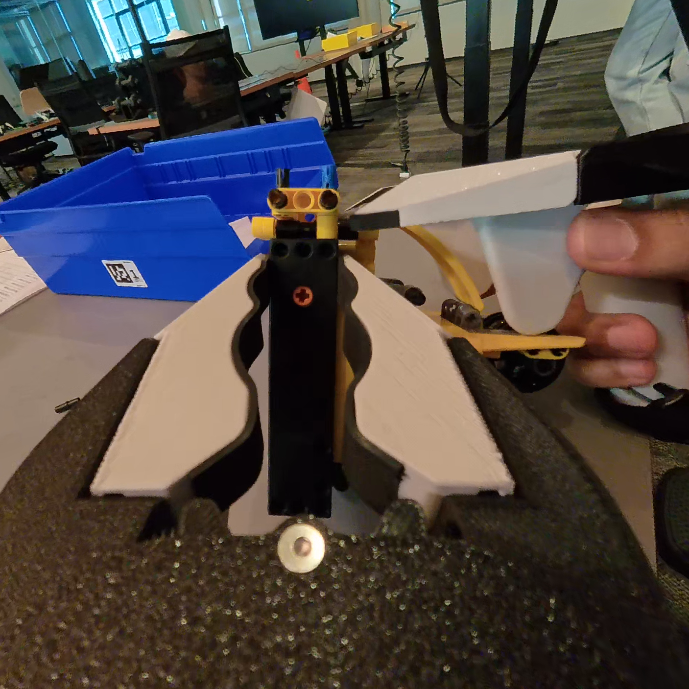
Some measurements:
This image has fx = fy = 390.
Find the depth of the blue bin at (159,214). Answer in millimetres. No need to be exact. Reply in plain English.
That's 268 millimeters.
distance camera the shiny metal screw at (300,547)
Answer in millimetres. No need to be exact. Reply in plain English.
56 millimeters from the camera.
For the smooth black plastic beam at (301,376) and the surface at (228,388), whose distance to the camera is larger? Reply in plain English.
I think the smooth black plastic beam at (301,376).
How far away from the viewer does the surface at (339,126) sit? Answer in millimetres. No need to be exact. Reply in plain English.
Roughly 3747 millimeters from the viewpoint.
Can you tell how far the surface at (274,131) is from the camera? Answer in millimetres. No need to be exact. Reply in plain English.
Looks like 403 millimeters.
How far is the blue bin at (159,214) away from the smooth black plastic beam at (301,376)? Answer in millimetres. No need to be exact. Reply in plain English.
approx 209 millimeters
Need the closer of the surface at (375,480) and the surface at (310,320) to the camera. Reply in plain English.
The surface at (375,480) is the nearer one.
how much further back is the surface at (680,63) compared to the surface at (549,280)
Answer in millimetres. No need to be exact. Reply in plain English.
Close to 1092 millimeters.
